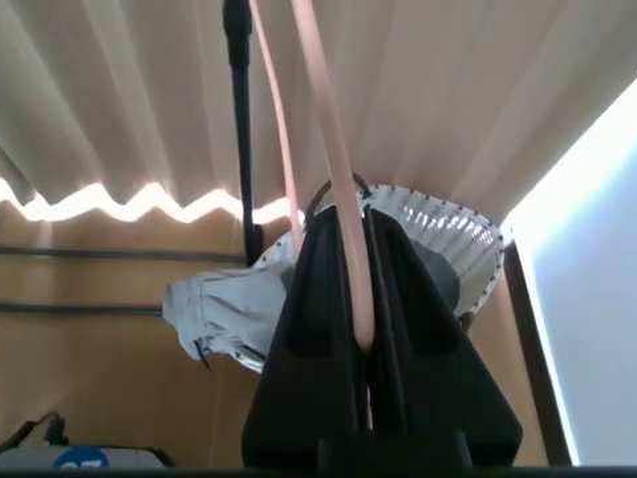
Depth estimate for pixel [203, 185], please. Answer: ~126.6 centimeters.
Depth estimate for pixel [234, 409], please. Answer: ~105.4 centimeters.
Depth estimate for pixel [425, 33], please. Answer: ~84.6 centimeters.
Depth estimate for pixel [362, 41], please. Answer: ~86.3 centimeters.
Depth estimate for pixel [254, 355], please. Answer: ~68.2 centimeters.
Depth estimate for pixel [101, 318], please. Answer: ~110.8 centimeters.
